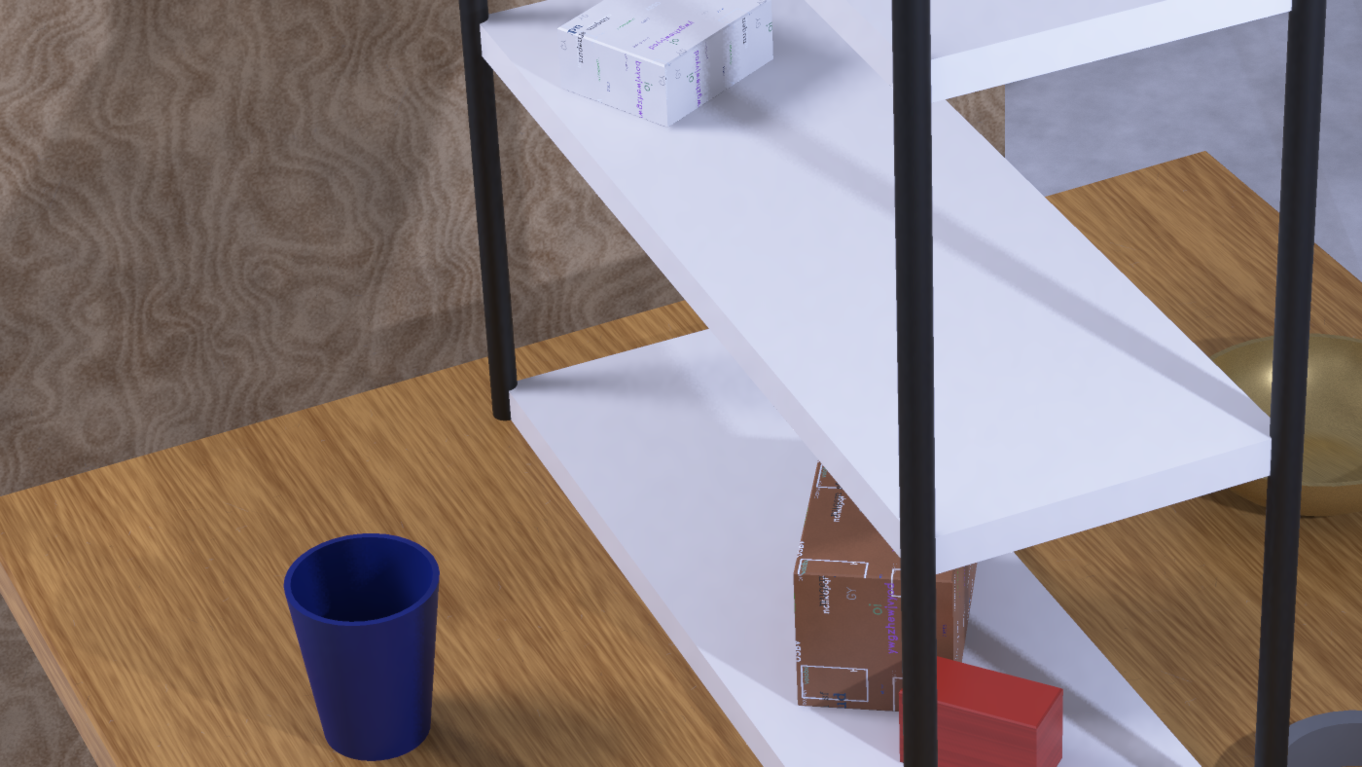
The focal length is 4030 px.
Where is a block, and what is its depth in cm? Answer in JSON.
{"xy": [993, 718], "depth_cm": 172.5}
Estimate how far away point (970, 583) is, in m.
1.848
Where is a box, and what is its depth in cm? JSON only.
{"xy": [663, 53], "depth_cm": 180.9}
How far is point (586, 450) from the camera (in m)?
1.976
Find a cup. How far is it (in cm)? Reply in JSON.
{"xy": [368, 639], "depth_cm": 176.0}
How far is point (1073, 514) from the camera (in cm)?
157.0
